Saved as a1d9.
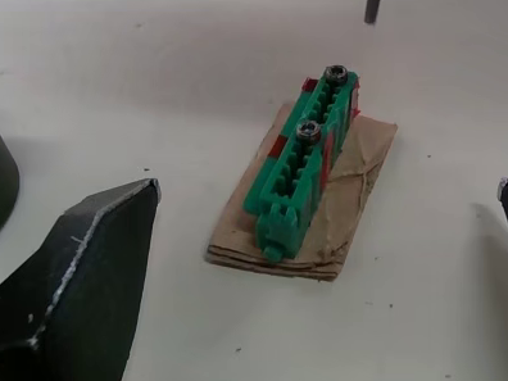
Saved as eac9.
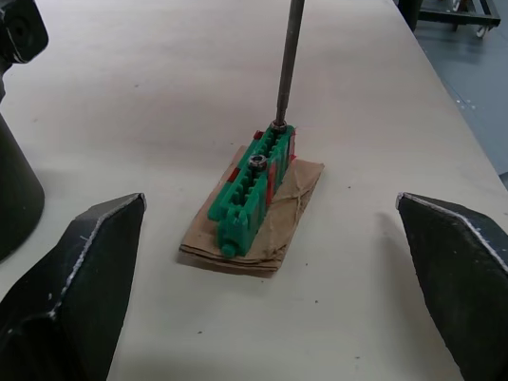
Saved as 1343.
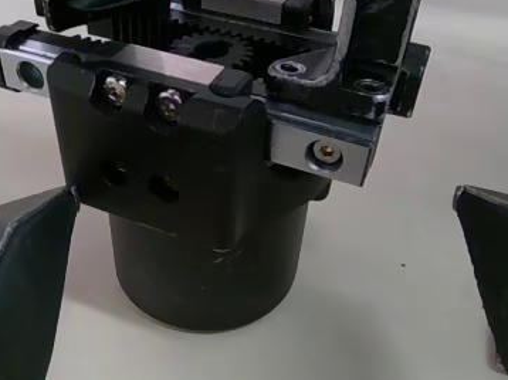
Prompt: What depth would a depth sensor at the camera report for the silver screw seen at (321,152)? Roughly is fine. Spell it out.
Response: Ninety millimetres.

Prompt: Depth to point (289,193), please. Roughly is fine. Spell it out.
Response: One hundred three millimetres.

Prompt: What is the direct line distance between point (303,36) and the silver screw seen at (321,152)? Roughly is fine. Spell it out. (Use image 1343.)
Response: Thirty-four millimetres.

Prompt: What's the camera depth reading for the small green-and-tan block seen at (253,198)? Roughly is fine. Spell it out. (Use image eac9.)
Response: Ninety-seven millimetres.

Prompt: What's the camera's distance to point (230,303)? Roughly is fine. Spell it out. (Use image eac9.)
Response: Ninety-three millimetres.

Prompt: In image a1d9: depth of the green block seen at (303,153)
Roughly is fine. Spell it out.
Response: One hundred seven millimetres.

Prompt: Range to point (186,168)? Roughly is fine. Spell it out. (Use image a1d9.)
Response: One hundred twenty-one millimetres.

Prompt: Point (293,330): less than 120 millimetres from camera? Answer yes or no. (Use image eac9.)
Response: Yes.

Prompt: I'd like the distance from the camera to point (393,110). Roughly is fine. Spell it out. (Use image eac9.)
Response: One hundred forty-nine millimetres.

